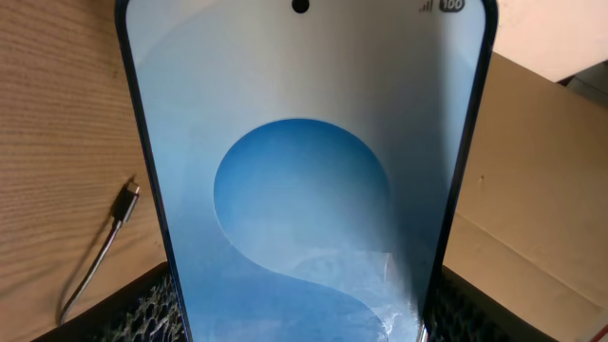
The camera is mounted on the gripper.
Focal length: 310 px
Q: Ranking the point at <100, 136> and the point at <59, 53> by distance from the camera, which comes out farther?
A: The point at <100, 136>.
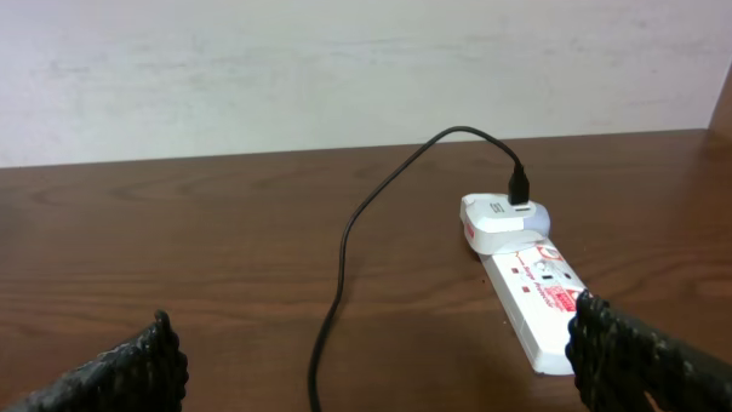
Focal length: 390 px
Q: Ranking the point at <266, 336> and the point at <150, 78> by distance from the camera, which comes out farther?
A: The point at <150, 78>.
